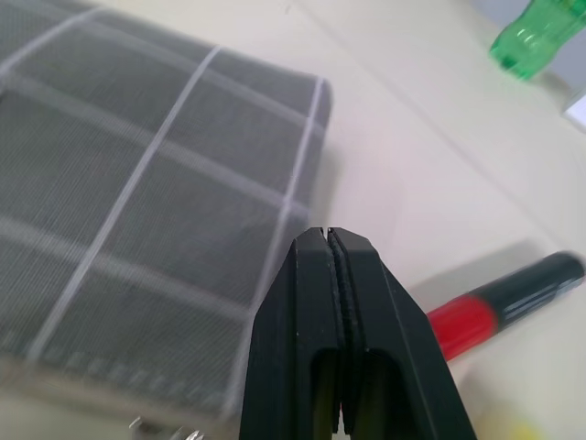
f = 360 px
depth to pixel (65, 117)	10.5 centimeters
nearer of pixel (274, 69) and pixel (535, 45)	pixel (274, 69)
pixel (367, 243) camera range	9.2 centimeters
